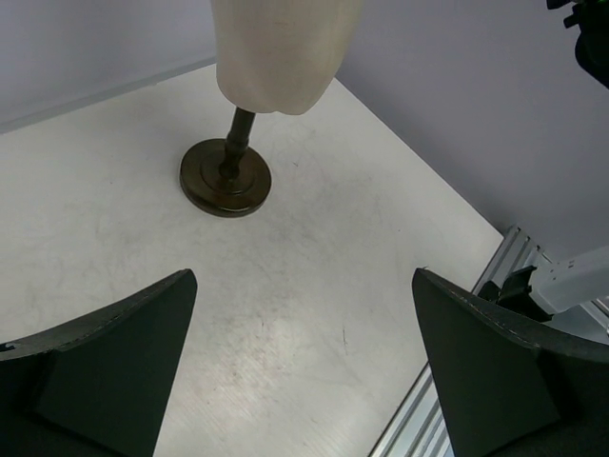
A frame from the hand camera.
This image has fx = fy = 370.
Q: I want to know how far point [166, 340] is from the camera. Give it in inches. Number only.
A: 4.7
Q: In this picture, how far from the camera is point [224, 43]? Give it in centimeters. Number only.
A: 39.1
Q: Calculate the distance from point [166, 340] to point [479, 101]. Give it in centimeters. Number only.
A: 85.0
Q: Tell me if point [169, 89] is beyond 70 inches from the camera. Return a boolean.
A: False
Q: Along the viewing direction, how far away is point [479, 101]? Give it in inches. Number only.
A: 31.1
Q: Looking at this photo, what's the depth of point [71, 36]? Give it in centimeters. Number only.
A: 55.3
